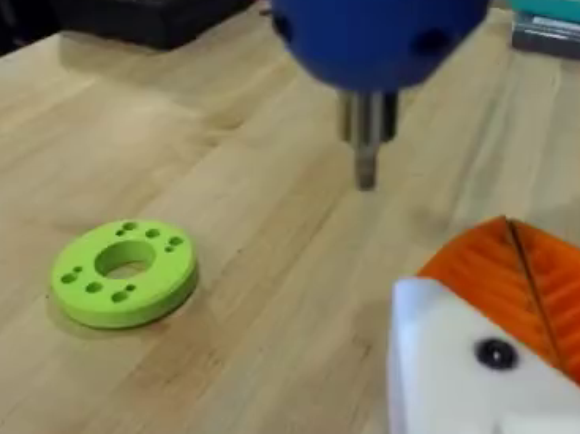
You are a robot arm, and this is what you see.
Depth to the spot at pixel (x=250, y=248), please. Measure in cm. 43.2 centimeters
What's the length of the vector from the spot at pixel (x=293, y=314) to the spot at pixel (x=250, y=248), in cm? 7.3 centimeters
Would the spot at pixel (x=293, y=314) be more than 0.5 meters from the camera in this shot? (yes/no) no
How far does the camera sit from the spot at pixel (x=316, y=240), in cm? 43.8 centimeters
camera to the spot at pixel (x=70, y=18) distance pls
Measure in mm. 750 millimeters
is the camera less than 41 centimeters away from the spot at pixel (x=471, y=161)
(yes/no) no
